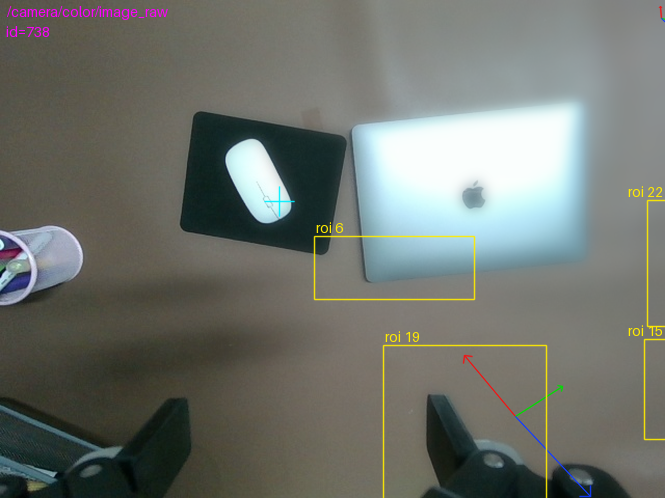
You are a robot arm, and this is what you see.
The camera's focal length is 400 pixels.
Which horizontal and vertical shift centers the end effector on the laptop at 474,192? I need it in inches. To aim the arm at the laptop at 474,192, jog it 8 in to the right and 4 in up.
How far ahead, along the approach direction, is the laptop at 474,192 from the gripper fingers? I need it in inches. For the fingertips to be even with the laptop at 474,192, the arm must advance 15 in.
